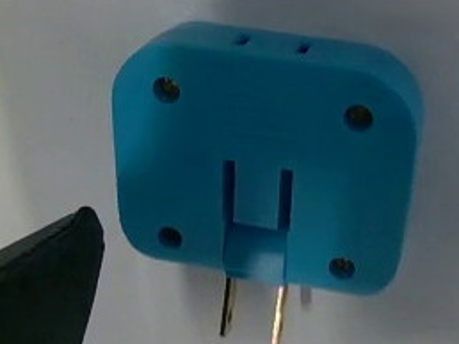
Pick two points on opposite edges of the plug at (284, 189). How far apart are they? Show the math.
Physical span: about 6.3 cm
Endpoints: (117, 167), (408, 206)
Span in the image = sqrt((408 - 117)^2 + (206 - 167)^2) = 294 px
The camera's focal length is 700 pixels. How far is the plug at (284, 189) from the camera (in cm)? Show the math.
Depth = focal length * physical span / span in the image = 700 * 6.3 / 294 = 15.0 cm
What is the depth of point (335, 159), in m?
0.142
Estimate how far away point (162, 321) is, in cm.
19.2
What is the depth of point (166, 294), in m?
0.188
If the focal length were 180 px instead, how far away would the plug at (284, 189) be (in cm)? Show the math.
Depth = focal length * physical span / span in the image = 180 * 6.3 / 294 = 3.9 cm
